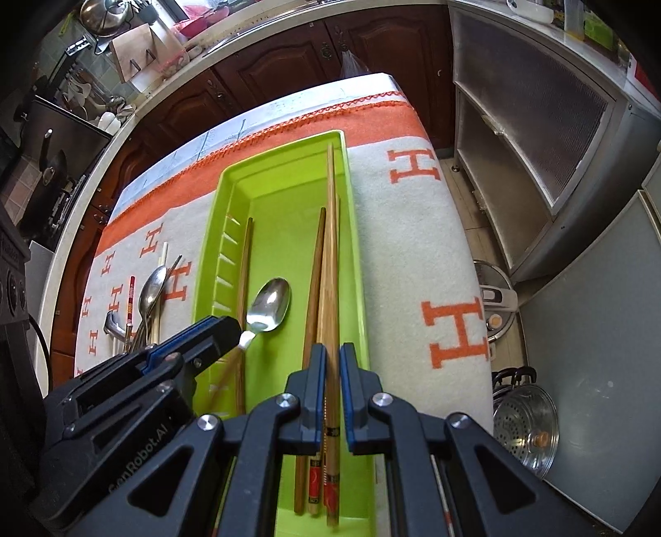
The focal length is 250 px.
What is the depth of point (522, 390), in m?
0.400
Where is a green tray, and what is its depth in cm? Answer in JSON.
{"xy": [279, 187], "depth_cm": 22.7}
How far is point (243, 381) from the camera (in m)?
0.174
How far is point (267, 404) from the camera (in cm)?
7.6
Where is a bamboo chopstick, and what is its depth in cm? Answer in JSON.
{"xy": [299, 487], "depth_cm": 13.2}
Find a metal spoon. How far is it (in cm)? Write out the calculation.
Location: (267, 312)
Edges: (243, 350), (286, 280)
Span in pixels = √((286 − 243)² + (350 − 280)²) = 82 px
True span ≈ 6.3 cm
Distance from the camera = focal length × true span ÷ span in pixels = 250 × 6.3 ÷ 82 = 19.2 cm
